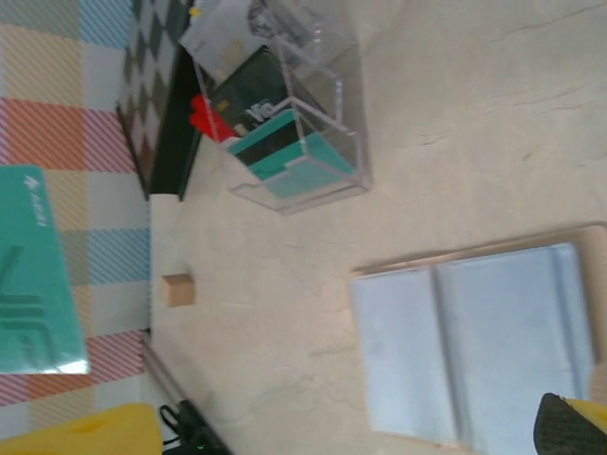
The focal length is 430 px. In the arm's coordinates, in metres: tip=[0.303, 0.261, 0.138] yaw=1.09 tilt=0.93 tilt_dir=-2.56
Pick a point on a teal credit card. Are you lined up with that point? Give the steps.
Teal credit card: pixel (41, 342)
Spot straight below the gripper: (575, 336)
Error right in the picture ≈ -0.144 m
Error up in the picture ≈ -0.002 m
Picture right, in the arm's axes = (cos(yaw), sin(yaw)) = (cos(1.09), sin(1.09)) = (0.462, 0.887)
Picture up, in the arm's axes = (-sin(yaw), cos(yaw)) = (-0.887, 0.462)
Move = error right × picture right + error up × picture up = -0.144 × (0.462, 0.887) + (-0.002) × (-0.887, 0.462) = (-0.065, -0.129) m
Target = tip + move = (0.303, 0.261) + (-0.065, -0.129) = (0.238, 0.132) m
Distance to move = √((-0.065)² + (-0.129)²) = 0.144 m
Lined up (within 0.02 m)? 0.144 ≥ 0.02, so no
